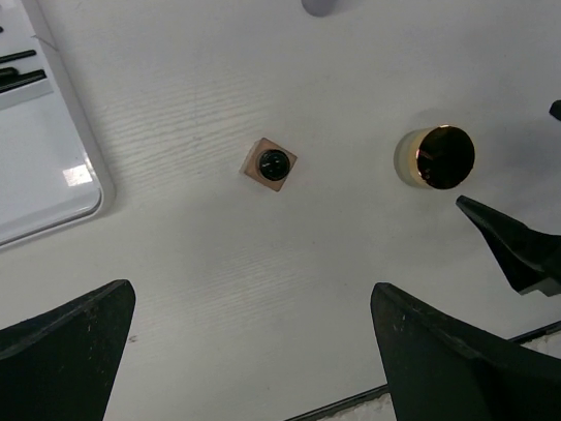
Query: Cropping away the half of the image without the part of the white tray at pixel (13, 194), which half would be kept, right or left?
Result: left
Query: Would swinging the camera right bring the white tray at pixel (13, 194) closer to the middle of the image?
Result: no
